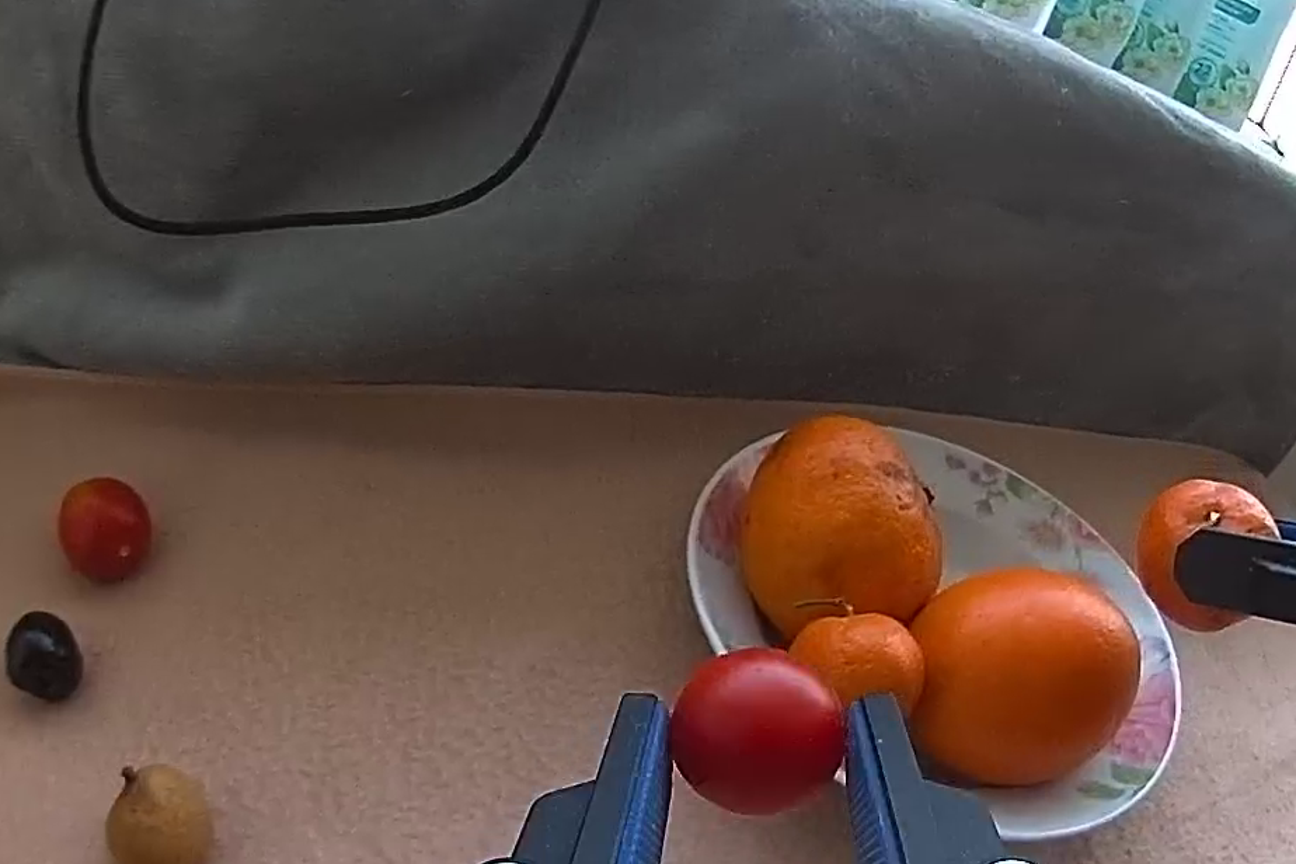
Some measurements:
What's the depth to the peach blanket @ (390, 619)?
23.8cm

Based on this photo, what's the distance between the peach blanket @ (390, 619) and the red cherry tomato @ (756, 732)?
16.5cm

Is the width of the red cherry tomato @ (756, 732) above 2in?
No

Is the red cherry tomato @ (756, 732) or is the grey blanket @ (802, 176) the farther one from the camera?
The grey blanket

